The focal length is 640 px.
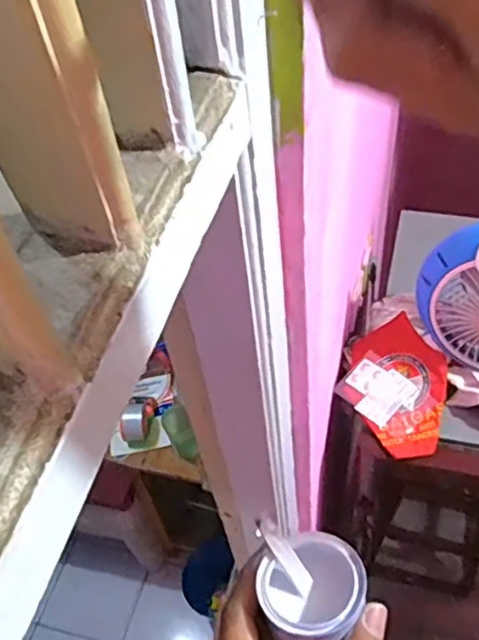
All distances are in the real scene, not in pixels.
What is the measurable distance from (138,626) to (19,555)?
2.227 m

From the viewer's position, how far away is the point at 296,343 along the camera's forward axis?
23.69 inches

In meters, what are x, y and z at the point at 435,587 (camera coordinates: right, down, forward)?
(0.666, 0.914, 2.066)

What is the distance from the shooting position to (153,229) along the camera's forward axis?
286 mm

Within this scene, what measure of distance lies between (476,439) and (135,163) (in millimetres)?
743

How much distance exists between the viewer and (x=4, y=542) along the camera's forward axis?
203mm

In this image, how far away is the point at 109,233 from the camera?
0.262 metres

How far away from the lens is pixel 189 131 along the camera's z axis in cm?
30.7

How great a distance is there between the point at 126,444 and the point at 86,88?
1.449 meters

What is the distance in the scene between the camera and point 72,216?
260 millimetres

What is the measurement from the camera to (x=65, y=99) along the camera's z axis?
0.705ft

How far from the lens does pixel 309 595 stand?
336 mm

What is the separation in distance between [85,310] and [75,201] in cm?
4.2

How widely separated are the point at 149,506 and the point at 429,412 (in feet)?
4.180

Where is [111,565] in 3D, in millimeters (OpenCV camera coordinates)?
(-444, 868, 2199)

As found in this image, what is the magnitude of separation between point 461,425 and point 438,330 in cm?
14.2

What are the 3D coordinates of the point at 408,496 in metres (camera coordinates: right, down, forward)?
(0.620, 0.651, 2.248)

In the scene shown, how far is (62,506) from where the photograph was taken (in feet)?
0.745
